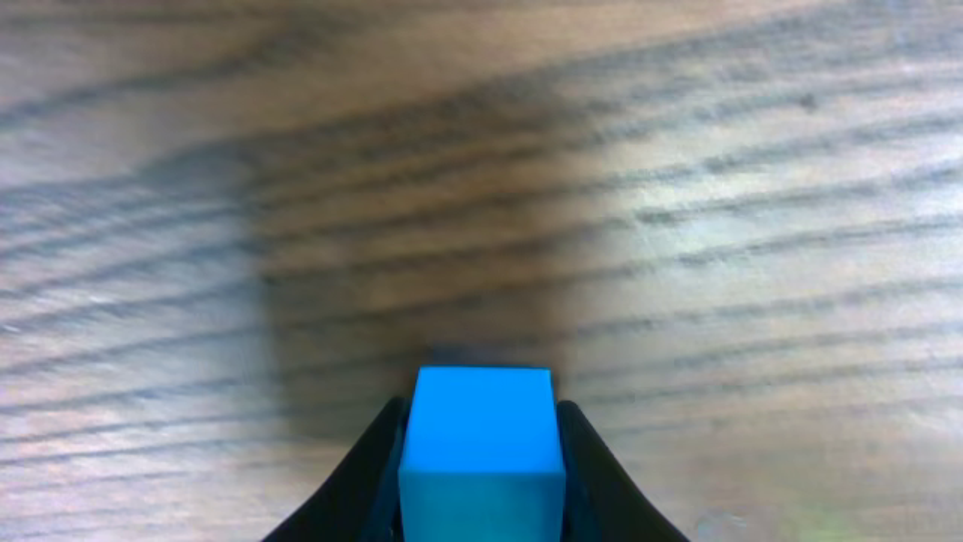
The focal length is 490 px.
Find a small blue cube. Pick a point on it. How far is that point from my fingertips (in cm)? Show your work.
Where the fingertips would meet: pixel (480, 427), depth ~ 9.9 cm
Small blue cube: pixel (483, 467), depth ~ 7.3 cm
Ahead = object depth - fingertip depth = 7.3 - 9.9 = -2.6 cm
Right of the fingertips ~ 0.0 cm
Down from the fingertips ~ -0.2 cm
Distance = sqrt(ahead**2 + right**2 + down**2) = sqrt((-2.6)**2 + 0.0**2 + (-0.2)**2) = 2.6 cm
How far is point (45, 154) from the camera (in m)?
0.08
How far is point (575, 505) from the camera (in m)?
0.08
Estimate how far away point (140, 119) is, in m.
0.08
